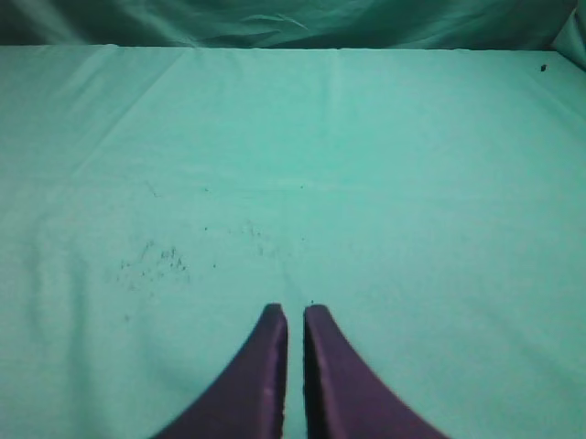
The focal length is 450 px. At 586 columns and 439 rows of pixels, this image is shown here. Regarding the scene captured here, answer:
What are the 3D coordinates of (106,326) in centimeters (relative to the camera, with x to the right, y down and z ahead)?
(-12.1, 7.9, 29.0)

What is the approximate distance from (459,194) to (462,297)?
0.369 ft

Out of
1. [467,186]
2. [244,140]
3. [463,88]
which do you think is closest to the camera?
[467,186]

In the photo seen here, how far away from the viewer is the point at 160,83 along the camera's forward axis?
593mm

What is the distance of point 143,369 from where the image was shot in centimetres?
26.4

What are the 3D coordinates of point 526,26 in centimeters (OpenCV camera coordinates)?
(32.0, -24.4, 62.7)

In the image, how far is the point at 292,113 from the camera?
50.5cm

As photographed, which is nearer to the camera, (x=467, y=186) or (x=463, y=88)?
(x=467, y=186)

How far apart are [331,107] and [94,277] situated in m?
0.310

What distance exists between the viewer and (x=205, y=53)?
0.672 meters

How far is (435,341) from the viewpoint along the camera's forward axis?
269mm

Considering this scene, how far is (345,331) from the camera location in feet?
0.912

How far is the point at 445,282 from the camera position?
304 mm

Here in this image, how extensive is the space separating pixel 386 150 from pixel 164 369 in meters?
0.281

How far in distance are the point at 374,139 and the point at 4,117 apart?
43.6cm

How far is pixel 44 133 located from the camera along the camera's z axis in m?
0.500

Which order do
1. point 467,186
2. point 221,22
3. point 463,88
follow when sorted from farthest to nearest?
1. point 221,22
2. point 463,88
3. point 467,186

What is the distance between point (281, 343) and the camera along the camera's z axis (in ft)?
0.318

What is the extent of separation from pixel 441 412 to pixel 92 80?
0.587 metres

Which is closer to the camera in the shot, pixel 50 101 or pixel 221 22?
pixel 50 101

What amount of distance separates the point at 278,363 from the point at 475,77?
0.547 m

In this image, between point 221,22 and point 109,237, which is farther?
point 221,22

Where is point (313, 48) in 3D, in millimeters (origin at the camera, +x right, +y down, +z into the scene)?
(29, -242, 703)
